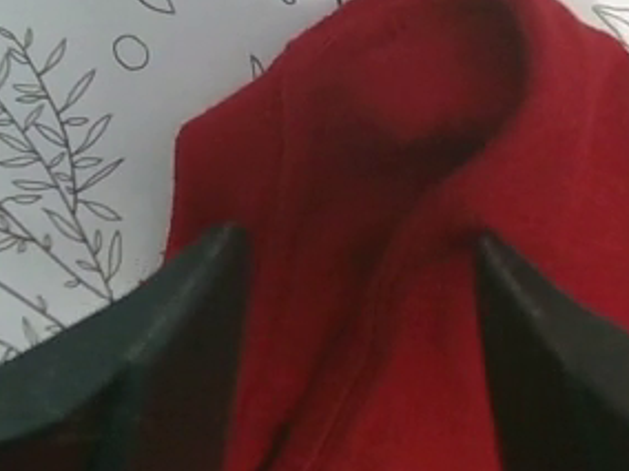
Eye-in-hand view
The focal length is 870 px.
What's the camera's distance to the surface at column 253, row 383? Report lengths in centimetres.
The depth is 17.0cm.

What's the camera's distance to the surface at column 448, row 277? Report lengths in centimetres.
The depth is 16.1cm.

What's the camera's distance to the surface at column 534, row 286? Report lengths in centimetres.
The depth is 11.7cm.

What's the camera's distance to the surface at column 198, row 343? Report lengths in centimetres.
The depth is 11.3cm.

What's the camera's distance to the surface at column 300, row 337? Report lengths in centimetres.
The depth is 16.8cm.

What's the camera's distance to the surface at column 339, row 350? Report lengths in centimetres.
The depth is 16.7cm.

